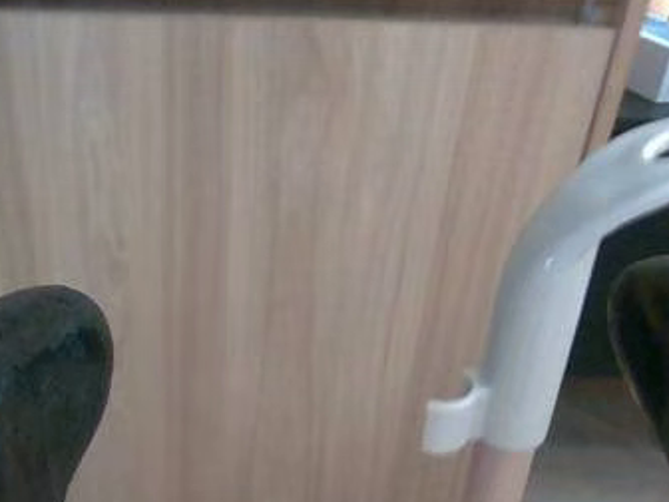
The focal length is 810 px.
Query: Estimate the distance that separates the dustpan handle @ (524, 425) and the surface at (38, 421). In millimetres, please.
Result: That's roughly 215mm.
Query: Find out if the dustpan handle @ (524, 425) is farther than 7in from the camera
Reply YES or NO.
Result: YES.
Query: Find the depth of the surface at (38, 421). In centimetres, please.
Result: It's about 7.3cm away.
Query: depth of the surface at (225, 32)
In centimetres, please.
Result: It's about 61.3cm away.
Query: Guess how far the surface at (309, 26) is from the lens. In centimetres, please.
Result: Depth: 62.1cm.
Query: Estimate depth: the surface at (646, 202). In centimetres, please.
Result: The surface at (646, 202) sits about 26.1cm away.
